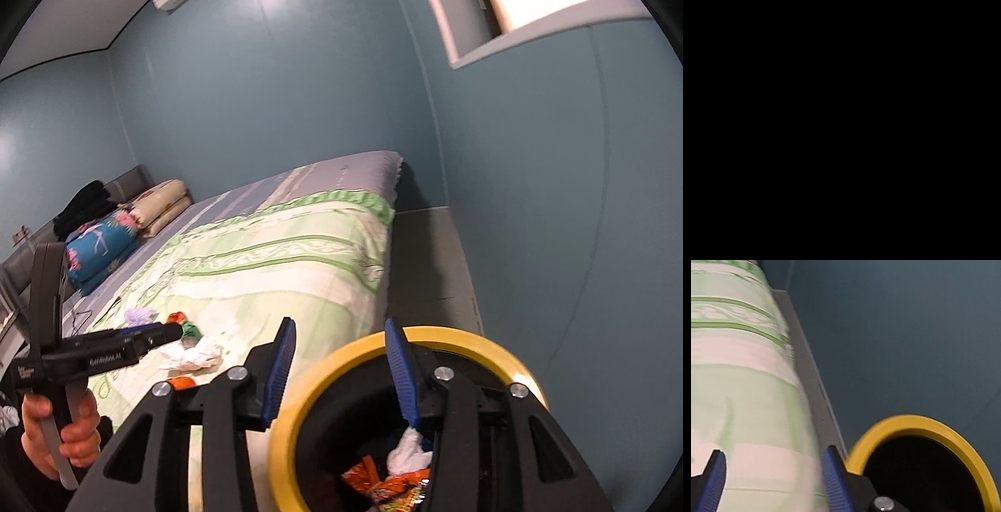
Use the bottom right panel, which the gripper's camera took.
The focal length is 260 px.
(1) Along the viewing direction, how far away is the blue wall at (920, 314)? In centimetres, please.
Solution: about 62.1cm
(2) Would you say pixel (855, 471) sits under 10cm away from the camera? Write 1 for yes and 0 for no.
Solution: 0
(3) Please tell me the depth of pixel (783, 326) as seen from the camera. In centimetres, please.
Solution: about 56.7cm
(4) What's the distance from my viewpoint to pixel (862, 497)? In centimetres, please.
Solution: about 8.6cm
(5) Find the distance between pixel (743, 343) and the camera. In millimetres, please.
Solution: about 373mm
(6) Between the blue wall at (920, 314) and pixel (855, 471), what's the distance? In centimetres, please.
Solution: about 47.6cm
